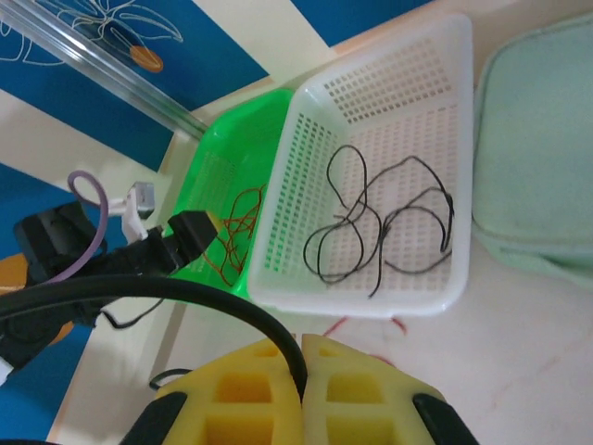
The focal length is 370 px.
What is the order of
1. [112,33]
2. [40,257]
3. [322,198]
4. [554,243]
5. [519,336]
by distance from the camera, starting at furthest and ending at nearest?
[112,33] > [322,198] > [40,257] > [519,336] > [554,243]

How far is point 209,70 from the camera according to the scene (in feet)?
2.056

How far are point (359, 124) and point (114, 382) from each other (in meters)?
0.644

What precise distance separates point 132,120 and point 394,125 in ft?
1.657

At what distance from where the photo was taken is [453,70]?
450 mm

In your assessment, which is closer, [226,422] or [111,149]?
[226,422]

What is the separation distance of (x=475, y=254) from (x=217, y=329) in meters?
0.431

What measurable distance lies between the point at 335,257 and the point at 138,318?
40.8 centimetres

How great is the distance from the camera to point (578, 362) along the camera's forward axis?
30.1 centimetres

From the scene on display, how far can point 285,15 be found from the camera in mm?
477

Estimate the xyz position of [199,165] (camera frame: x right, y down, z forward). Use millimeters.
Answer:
(-189, -113, 722)

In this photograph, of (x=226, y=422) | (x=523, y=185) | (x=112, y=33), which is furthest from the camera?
(x=112, y=33)

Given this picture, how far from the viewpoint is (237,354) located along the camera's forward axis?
0.257ft

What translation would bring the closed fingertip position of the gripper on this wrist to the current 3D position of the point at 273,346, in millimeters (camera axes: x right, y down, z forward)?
(-6, -5, -11)

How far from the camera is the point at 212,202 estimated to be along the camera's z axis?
735 millimetres

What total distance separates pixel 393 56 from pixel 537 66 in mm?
182

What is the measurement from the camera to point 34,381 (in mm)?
590

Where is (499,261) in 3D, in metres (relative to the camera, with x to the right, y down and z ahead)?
(0.204, 0.039, 0.359)

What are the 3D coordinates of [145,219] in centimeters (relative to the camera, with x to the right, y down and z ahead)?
(-20.2, -0.4, 49.0)

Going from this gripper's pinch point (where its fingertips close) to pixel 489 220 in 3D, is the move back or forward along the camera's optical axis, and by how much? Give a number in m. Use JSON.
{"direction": "forward", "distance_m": 0.212}

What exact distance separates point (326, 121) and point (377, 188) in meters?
0.145

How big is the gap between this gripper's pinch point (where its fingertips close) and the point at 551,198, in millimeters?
281

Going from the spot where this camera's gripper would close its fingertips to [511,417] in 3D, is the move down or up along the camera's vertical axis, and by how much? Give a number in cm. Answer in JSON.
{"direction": "down", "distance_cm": 13.7}

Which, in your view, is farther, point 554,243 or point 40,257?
point 40,257

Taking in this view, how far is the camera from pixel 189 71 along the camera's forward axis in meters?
0.644

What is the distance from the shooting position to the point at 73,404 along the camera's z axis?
631mm

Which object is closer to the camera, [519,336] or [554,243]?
[554,243]
